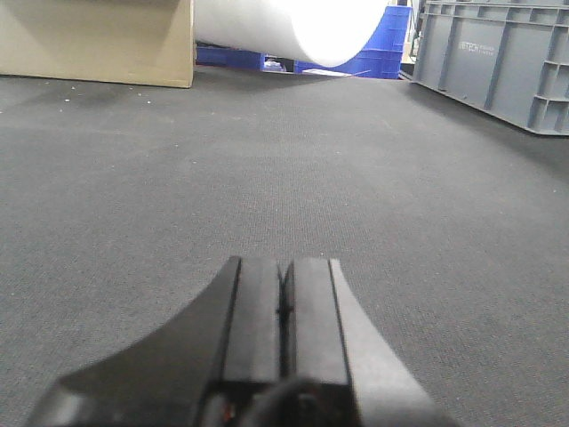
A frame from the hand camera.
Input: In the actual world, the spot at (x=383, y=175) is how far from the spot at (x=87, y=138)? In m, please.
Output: 0.420 m
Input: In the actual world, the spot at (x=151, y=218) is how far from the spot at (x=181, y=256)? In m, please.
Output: 0.076 m
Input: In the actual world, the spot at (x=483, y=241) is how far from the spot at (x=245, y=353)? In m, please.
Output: 0.421 m
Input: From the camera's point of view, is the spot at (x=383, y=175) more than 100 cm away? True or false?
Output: false
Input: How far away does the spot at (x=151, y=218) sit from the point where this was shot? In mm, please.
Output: 427 mm
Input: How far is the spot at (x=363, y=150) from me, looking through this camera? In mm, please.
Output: 678 mm
